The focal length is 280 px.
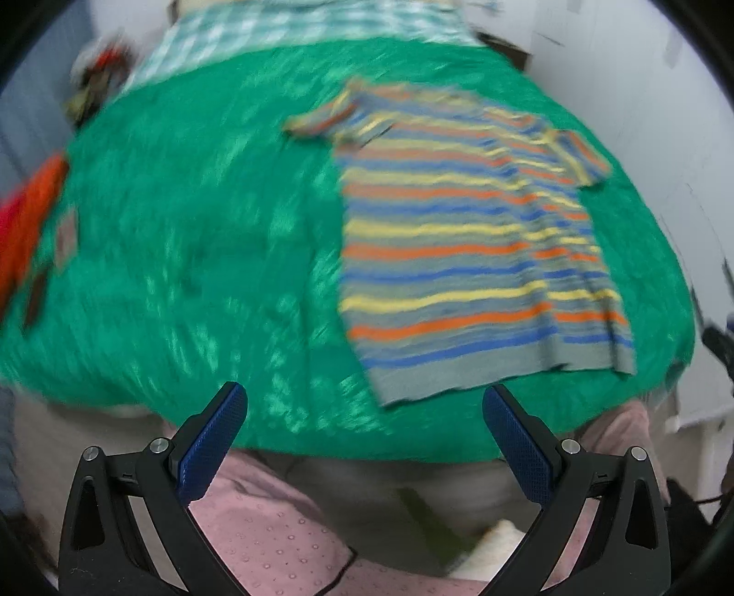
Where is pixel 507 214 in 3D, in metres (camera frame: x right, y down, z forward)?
(0.164, -0.102, 0.284)

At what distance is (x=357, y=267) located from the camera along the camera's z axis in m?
0.244

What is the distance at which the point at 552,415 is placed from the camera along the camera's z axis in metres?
0.195

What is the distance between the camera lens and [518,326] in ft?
0.744

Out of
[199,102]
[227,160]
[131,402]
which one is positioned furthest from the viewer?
[199,102]

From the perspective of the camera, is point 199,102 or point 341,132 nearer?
point 341,132

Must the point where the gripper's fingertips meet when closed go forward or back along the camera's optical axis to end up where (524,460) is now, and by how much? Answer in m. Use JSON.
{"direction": "back", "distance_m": 0.061}

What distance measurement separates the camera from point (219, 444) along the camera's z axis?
8.0cm

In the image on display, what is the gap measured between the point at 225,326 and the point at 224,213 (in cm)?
13.4

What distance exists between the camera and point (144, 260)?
0.810ft

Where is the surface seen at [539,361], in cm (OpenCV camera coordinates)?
(15.5, 5.1, 21.2)

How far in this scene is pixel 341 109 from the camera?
33.7cm

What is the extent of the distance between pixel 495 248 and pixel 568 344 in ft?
0.403

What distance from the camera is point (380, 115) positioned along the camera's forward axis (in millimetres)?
358

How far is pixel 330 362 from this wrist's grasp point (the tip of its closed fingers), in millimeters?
84

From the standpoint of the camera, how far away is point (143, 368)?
0.643 ft

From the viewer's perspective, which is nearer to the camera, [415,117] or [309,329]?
[309,329]

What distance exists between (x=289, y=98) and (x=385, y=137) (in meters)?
0.229

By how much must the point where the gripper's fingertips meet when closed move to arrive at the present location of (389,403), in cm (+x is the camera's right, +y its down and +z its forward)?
(1.8, 3.8, 6.6)

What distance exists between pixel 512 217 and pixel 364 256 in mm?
183

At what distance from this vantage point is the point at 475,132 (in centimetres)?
35.8

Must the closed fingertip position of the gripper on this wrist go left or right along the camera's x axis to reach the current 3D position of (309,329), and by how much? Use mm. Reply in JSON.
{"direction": "left", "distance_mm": 42}

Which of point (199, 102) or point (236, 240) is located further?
point (199, 102)

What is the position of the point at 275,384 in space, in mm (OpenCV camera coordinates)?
(-67, 61, 200)

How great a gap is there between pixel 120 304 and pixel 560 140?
0.703m

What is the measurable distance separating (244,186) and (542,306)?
34.7cm

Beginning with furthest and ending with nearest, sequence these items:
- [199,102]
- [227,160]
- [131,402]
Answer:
[199,102] → [227,160] → [131,402]
